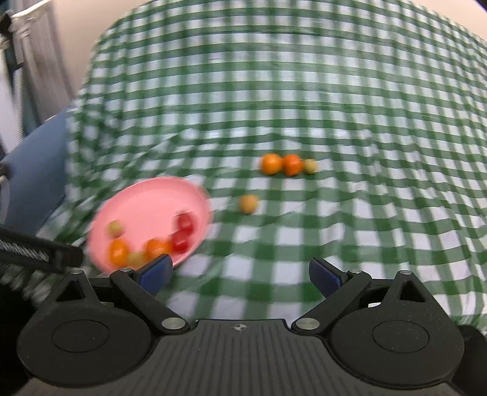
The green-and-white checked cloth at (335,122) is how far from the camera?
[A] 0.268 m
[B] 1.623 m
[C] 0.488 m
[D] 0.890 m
[C]
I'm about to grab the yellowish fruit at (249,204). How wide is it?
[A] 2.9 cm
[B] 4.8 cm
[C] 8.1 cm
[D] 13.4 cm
[A]
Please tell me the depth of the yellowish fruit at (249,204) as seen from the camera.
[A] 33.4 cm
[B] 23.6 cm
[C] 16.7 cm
[A]
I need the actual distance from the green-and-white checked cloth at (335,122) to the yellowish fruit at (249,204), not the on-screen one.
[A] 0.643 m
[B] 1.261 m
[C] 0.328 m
[C]
